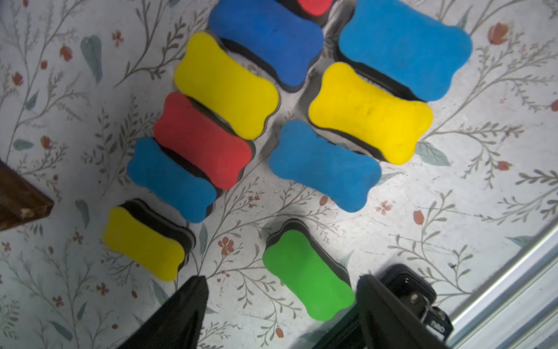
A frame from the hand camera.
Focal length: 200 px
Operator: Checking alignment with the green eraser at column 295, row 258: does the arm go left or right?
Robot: right
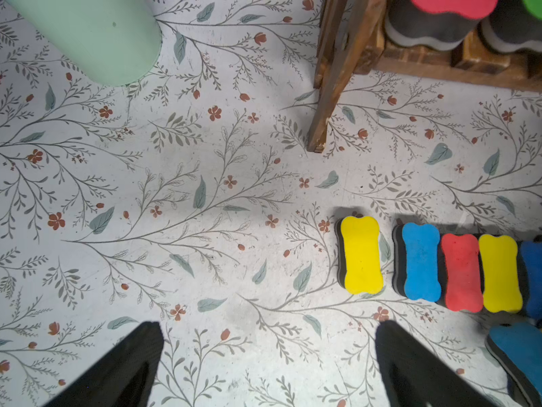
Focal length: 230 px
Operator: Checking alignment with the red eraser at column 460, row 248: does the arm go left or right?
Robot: right
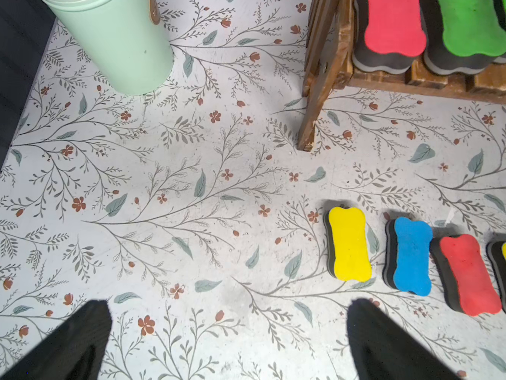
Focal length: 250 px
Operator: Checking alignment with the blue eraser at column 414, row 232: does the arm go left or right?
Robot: right
